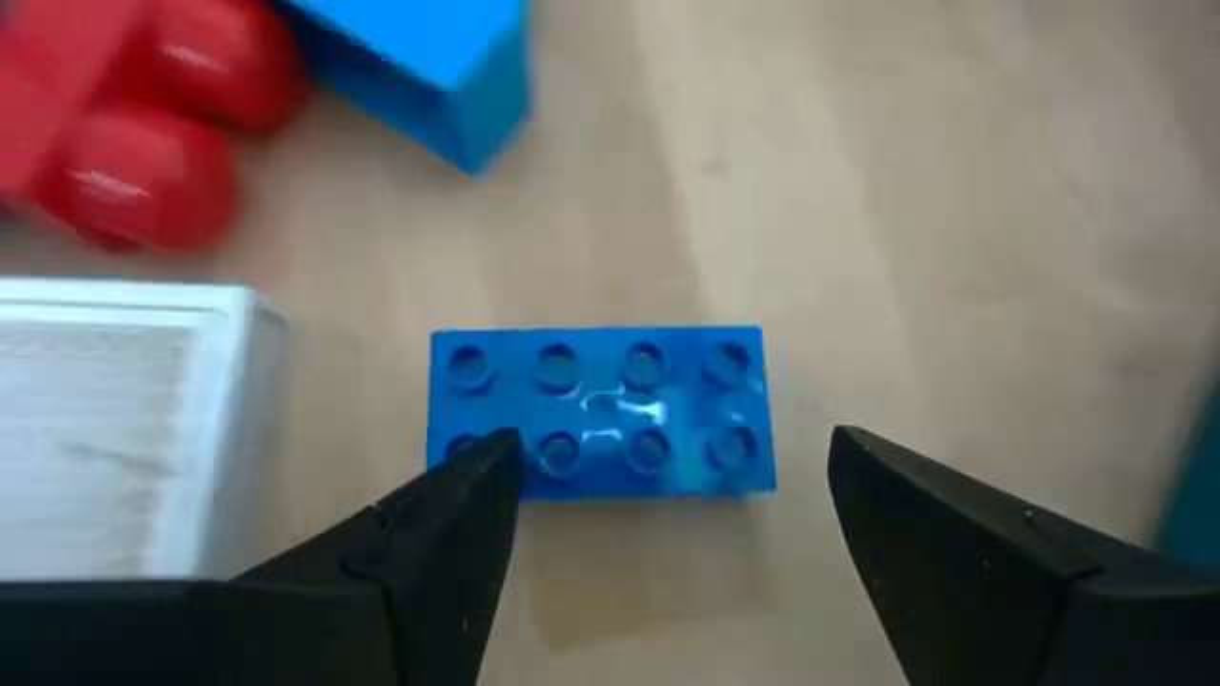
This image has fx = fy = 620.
Moving sideways, through which edge could the red brick at (134, 115) leave the frame after the shorter trip: left or right?
left
If the gripper were lined up over the red brick at (134, 115) but meant to reach the flat blue brick at (601, 408), which way should it shift in the image, left or right?
right
If the aim is to nudge the card pack so it ends up nearer the flat blue brick at (601, 408), should the gripper contact the card pack on its left or right side from the camera's perspective?
left
